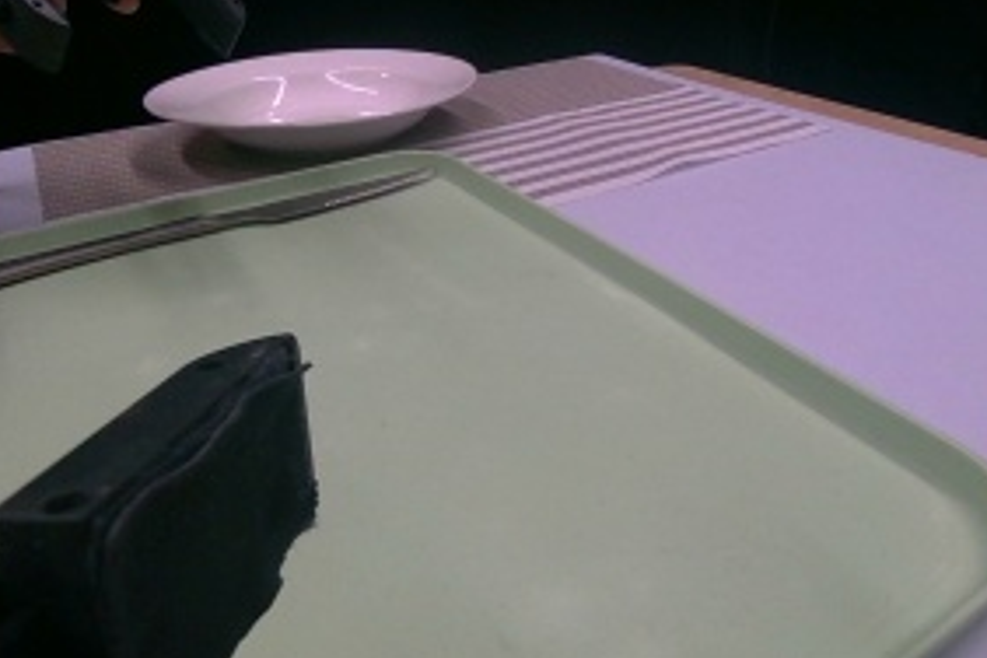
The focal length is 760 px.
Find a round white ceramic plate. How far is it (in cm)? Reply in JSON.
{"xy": [306, 92], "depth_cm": 57.7}
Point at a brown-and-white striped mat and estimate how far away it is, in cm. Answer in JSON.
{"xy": [638, 124], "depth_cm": 54.0}
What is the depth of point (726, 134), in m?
0.515
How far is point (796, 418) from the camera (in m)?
0.242
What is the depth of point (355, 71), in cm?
59.5
